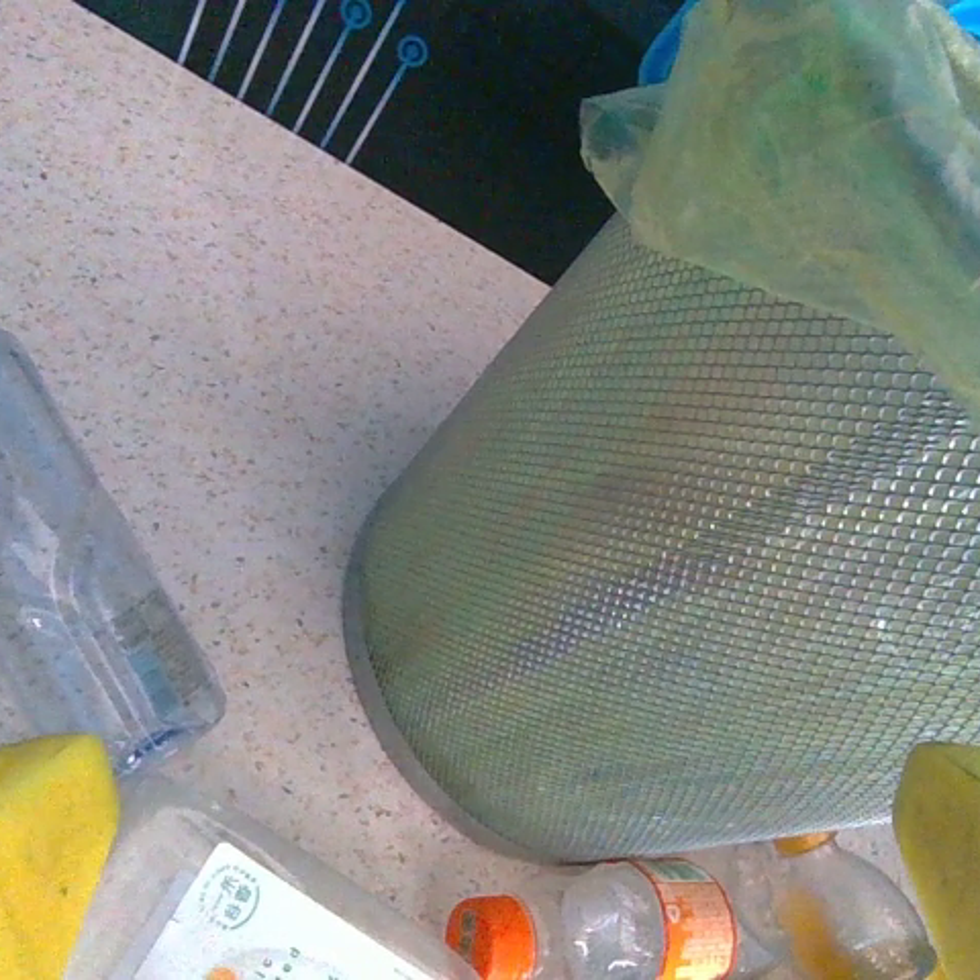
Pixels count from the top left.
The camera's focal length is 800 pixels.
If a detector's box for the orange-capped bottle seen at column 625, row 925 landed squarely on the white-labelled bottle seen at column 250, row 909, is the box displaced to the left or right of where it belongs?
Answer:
Left.
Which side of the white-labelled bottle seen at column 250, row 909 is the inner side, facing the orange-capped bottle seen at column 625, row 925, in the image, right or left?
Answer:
Right.
